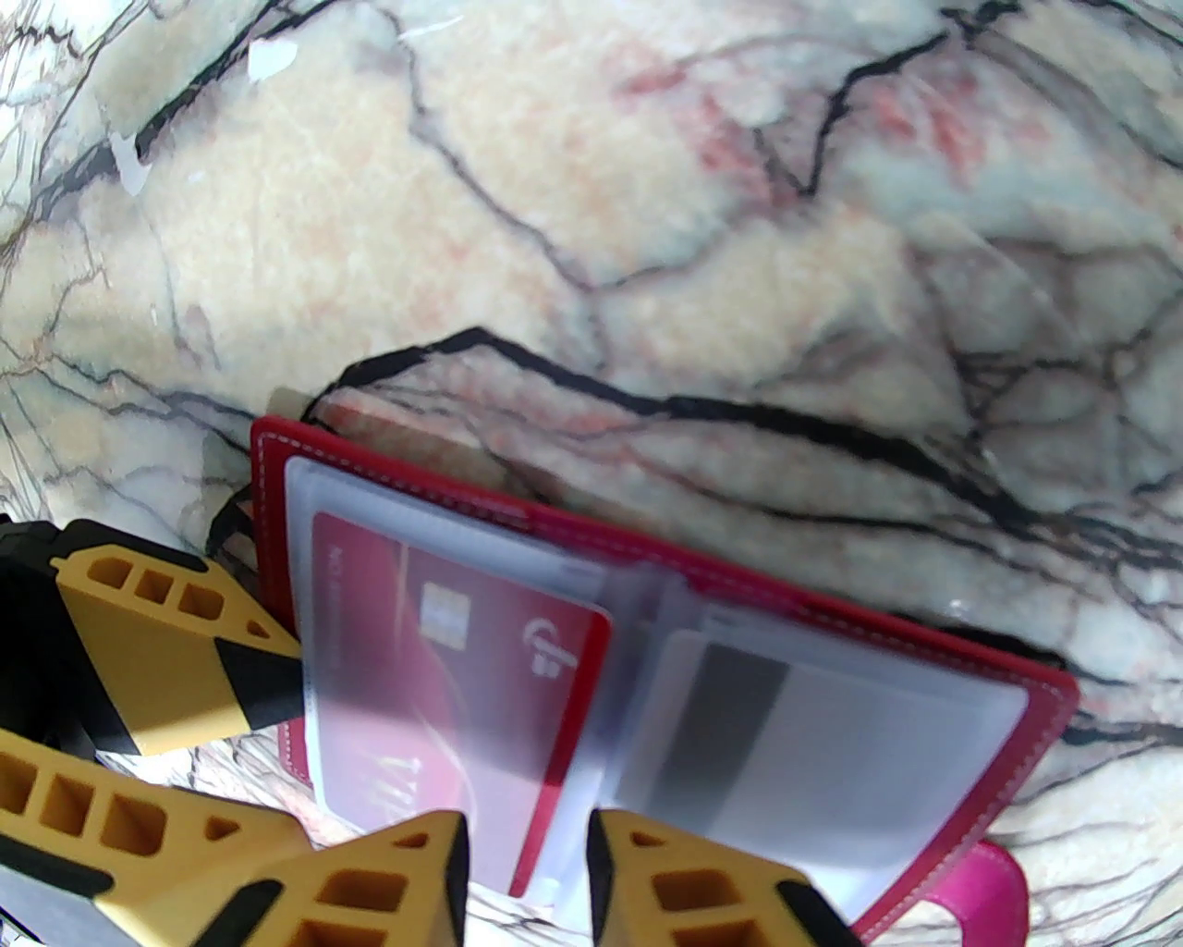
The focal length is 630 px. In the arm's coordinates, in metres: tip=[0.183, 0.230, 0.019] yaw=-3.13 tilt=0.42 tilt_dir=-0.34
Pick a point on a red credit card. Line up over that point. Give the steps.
Red credit card: at (444, 684)
Going straight down, the gripper lands at: (569, 750)
Gap right in the image ~ -0.024 m
Gap up in the image ~ 0.007 m
Image right, in the arm's axes = (cos(yaw), sin(yaw)) = (cos(-3.13), sin(-3.13)) = (-1.000, -0.012)
Image up, in the arm's axes = (-sin(yaw), cos(yaw)) = (0.012, -1.000)
Move = gap right * image right + gap up * image up = -0.024 * (-1.000, -0.012) + 0.007 * (0.012, -1.000) = (0.024, -0.007) m
New position = tip + move = (0.183, 0.230) + (0.024, -0.007) = (0.207, 0.223) m
Distance to move = sqrt(0.024**2 + (-0.007)**2) = 0.025 m
Lined up already (within 0.02 m)? 0.025 >= 0.02, so no
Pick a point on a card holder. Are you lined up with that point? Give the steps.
Card holder: at (591, 546)
Going straight down, the gripper lands at: (569, 750)
Gap right in the image ~ 0.000 m
Gap up in the image ~ 0.037 m
Image right, in the arm's axes = (cos(yaw), sin(yaw)) = (cos(-3.13), sin(-3.13)) = (-1.000, -0.012)
Image up, in the arm's axes = (-sin(yaw), cos(yaw)) = (0.012, -1.000)
Move = gap right * image right + gap up * image up = 0.000 * (-1.000, -0.012) + 0.037 * (0.012, -1.000) = (0.000, -0.037) m
New position = tip + move = (0.183, 0.230) + (0.000, -0.037) = (0.183, 0.193) m
Distance to move = sqrt(0.000**2 + (-0.037)**2) = 0.037 m
Lined up (within 0.02 m)? 0.037 >= 0.02, so no
